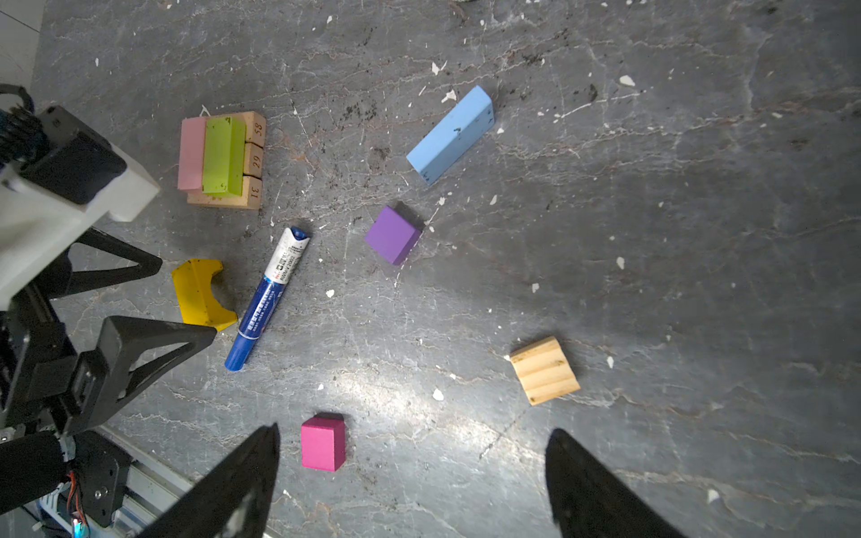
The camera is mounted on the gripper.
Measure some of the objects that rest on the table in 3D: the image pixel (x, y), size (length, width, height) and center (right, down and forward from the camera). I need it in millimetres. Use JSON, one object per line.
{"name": "blue rectangular block", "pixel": [473, 116], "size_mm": [59, 20, 28], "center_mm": [17, -80, 205]}
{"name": "pink cube", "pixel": [323, 440], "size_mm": [32, 32, 15], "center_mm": [-82, 125, 229]}

